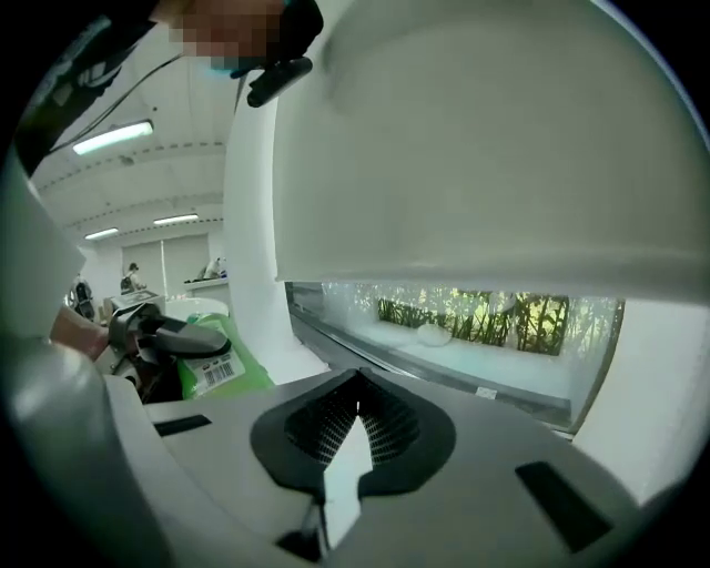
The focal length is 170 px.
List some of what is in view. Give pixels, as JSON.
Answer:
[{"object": "bottle", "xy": [246, 368]}]

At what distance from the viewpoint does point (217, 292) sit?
1.296m

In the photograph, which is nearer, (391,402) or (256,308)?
(391,402)

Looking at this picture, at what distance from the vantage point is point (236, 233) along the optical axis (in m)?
0.548

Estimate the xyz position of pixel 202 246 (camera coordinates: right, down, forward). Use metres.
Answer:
(-4.680, -1.166, 3.994)

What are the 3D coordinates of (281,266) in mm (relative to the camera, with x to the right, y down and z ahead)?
(-295, -72, 627)

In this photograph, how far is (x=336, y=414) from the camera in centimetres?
7.9

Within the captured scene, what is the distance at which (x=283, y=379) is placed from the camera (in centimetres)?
57.8

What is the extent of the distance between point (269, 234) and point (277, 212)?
0.316 ft

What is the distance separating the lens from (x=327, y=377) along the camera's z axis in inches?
3.57

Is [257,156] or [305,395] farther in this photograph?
[257,156]

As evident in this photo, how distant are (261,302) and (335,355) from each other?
1.260ft

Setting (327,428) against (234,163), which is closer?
(327,428)

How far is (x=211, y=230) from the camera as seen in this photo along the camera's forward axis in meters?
4.049

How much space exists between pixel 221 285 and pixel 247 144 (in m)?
1.274

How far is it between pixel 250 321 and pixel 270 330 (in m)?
0.092

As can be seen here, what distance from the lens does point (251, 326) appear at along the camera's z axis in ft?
2.000

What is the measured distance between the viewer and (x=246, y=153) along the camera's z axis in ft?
1.686
